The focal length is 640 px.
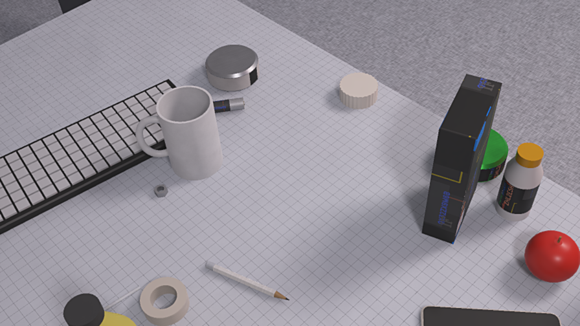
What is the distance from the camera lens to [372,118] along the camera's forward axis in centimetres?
96.4

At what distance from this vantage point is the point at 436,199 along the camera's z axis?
75.8 cm

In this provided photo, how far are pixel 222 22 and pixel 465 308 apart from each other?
0.674 metres

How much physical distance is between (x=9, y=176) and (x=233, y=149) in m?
0.314

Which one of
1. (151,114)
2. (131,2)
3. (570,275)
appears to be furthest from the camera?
(131,2)

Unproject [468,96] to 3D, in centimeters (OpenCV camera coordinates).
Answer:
(19.8, -7.4, 71.2)

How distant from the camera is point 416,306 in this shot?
0.746 meters

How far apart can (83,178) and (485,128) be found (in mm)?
538

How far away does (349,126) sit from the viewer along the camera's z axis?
3.135 ft

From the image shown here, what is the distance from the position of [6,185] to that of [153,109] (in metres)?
0.233

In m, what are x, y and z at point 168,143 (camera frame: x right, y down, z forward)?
(-0.162, -0.026, 0.860)

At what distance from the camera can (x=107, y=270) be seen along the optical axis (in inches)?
31.58

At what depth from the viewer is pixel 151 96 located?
1000mm

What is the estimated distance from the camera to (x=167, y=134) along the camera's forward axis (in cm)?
84.3

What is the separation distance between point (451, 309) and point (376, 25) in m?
1.792

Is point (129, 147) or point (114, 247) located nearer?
point (114, 247)

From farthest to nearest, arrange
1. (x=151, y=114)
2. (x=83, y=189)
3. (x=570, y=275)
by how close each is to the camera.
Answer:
(x=151, y=114)
(x=83, y=189)
(x=570, y=275)

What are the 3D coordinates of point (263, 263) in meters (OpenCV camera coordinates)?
(-0.033, 0.125, 0.797)

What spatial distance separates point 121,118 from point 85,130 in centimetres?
5.6

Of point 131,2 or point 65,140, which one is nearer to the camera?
point 65,140

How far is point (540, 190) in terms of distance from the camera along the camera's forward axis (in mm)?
854

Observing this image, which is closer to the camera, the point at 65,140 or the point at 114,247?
the point at 114,247

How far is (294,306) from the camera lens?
2.474 feet
